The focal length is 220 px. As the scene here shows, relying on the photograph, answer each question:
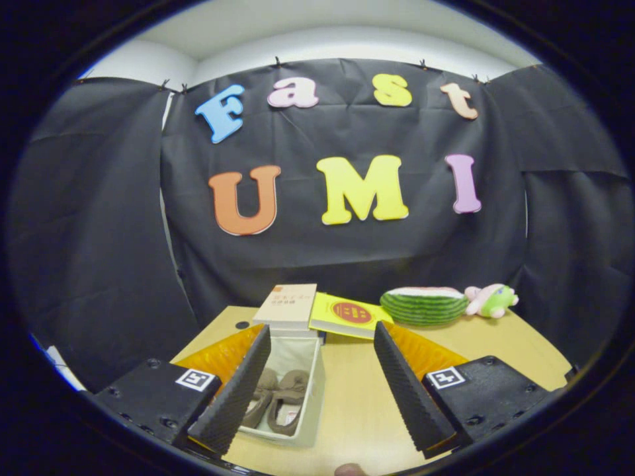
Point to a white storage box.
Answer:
[314,390]

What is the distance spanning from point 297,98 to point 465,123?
0.837 meters

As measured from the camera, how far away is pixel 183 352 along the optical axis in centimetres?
52.4

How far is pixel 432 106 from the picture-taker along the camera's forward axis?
75.2cm

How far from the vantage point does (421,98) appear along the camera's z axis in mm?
756

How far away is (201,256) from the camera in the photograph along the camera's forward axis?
0.890 m

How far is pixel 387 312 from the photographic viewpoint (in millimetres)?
673

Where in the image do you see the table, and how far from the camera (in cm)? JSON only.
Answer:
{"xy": [486, 343], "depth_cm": 41.3}

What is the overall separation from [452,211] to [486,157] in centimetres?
42.4

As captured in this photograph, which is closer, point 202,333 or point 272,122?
point 202,333

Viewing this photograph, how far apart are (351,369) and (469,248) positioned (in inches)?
31.97

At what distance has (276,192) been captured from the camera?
869 mm

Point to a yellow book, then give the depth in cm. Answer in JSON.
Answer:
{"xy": [348, 315], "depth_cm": 60.6}

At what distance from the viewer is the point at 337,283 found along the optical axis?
88.1cm

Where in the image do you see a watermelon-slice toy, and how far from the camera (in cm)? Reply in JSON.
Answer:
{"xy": [425, 305], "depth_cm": 57.1}

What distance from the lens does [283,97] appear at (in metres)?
0.820

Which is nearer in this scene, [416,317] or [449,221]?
[416,317]

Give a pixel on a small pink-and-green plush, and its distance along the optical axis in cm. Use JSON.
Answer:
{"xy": [491, 300], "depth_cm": 52.4}

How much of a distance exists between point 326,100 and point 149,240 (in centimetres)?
106.8

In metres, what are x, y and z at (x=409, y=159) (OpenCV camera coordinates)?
(0.389, -0.391, 0.818)

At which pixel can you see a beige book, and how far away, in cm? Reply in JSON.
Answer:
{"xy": [288, 305], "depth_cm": 63.5}

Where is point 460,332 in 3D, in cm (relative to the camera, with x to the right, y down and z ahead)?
(45.0, 33.6, 51.3)
